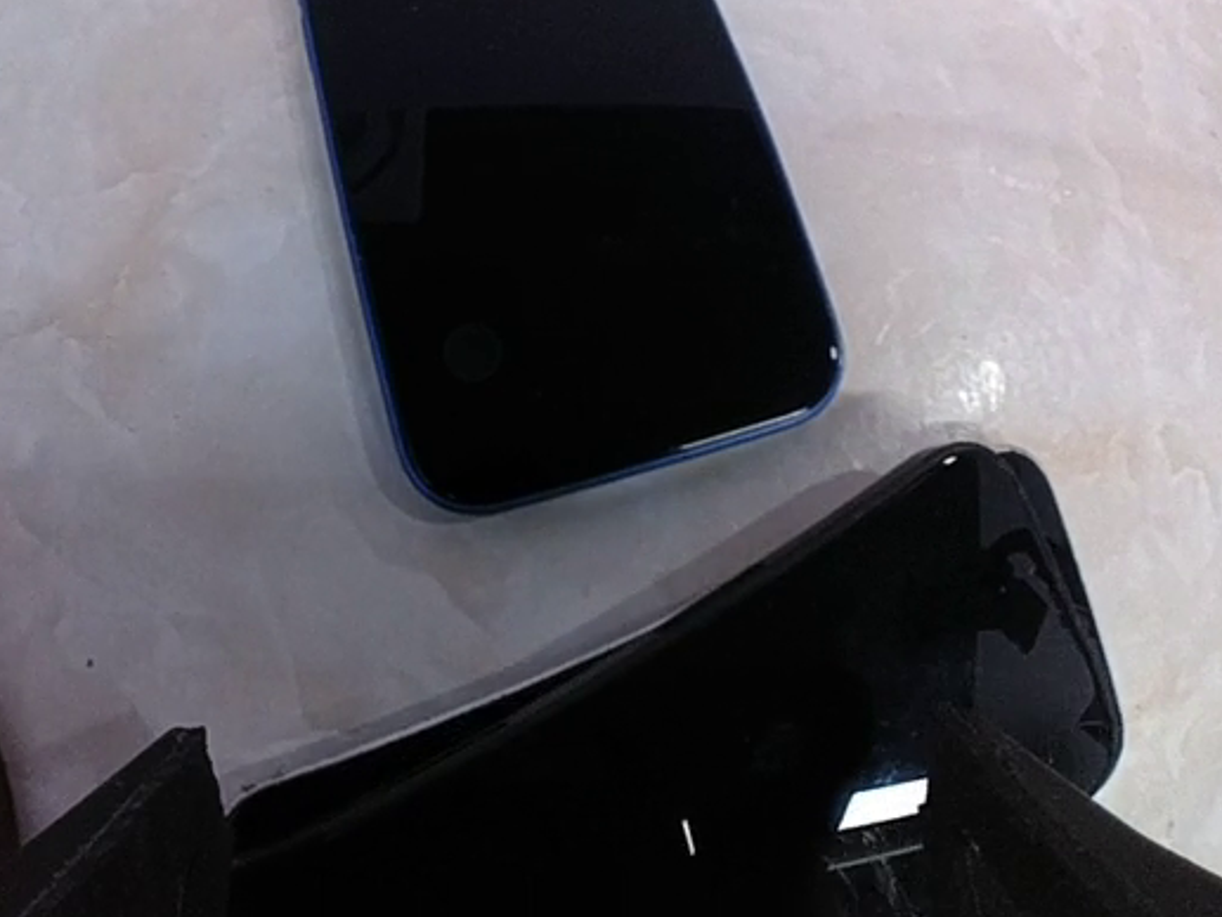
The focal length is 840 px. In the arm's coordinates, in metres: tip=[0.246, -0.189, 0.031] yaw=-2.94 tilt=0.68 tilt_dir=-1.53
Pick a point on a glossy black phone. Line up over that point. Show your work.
Glossy black phone: at (594, 294)
Spot straight below the gripper: (559, 751)
Error right in the picture ≈ 0.006 m
Error up in the picture ≈ 0.066 m
Picture right, in the arm's axes = (cos(yaw), sin(yaw)) = (cos(-2.94), sin(-2.94)) = (-0.980, -0.200)
Picture up, in the arm's axes = (-sin(yaw), cos(yaw)) = (0.200, -0.980)
Move = error right × picture right + error up × picture up = 0.006 × (-0.980, -0.200) + 0.066 × (0.200, -0.980) = (0.007, -0.066) m
Goal = tip + move = (0.246, -0.189) + (0.007, -0.066) = (0.253, -0.255) m
Distance to move = √(0.007² + (-0.066)²) = 0.066 m
Lined up before moving (within 0.02 m)? 0.066 ≥ 0.02, so no
